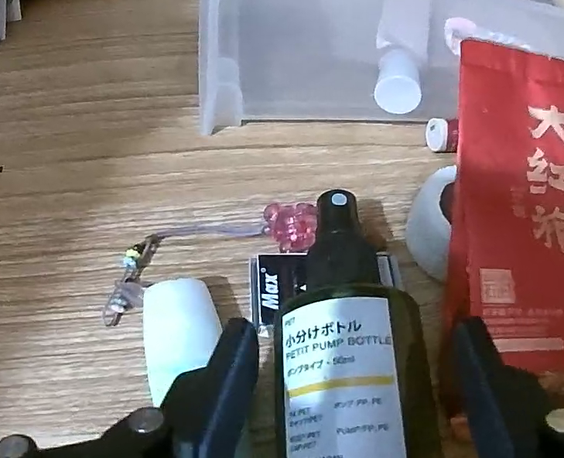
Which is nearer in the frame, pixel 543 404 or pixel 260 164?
pixel 543 404

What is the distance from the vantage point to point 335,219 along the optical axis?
5.83 inches

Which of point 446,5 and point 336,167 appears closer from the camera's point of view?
point 446,5

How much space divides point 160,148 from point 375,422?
143 millimetres

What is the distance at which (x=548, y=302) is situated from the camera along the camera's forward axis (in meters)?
0.126

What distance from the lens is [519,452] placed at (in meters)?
0.065

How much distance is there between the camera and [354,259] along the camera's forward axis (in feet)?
0.451

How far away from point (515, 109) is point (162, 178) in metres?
0.135

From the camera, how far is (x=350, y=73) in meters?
0.188

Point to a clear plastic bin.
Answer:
(280,50)

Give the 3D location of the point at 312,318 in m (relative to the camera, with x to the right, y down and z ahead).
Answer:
(0.007, 0.022, 0.116)

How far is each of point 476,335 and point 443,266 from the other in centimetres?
6.4

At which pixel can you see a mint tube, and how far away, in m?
(179,321), 0.137 m

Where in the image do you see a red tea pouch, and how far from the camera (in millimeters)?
(535, 205), 140 millimeters

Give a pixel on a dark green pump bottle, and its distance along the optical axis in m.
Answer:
(342,391), 0.102 m

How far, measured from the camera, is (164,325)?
136 millimetres

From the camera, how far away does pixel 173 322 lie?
0.448 feet

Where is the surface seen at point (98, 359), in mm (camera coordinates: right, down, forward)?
(-60, 41, 141)

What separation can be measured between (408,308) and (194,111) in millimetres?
138

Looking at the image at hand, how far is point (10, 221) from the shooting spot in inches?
6.55

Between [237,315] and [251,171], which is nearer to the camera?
[237,315]
